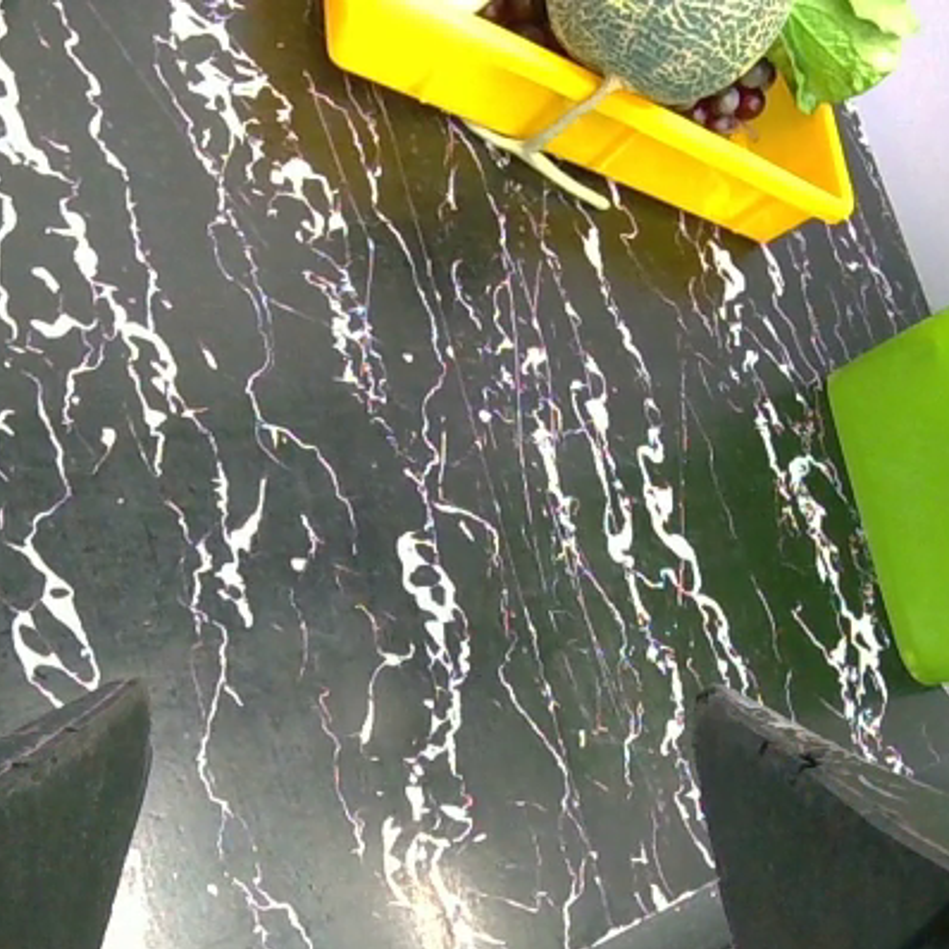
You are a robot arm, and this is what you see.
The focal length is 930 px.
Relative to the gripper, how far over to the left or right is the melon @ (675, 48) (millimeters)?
114 mm right or so.
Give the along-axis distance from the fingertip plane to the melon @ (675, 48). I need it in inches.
15 in more.
